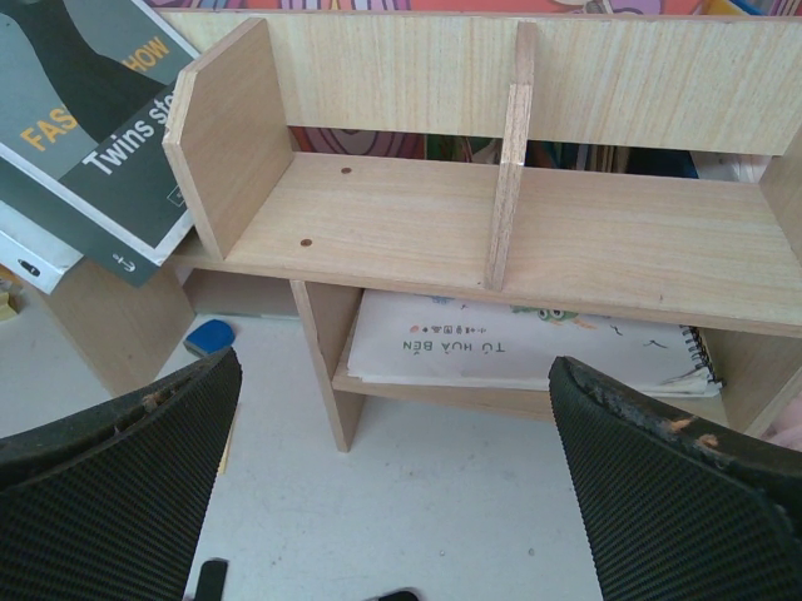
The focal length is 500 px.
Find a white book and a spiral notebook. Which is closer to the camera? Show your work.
White book: at (31, 251), depth ≈ 28.7 cm
Spiral notebook: at (424, 341), depth ≈ 42.1 cm
Depths: 28.7 < 42.1
Answer: white book
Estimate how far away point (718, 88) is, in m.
0.32
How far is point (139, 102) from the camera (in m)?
0.32
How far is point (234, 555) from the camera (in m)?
0.44
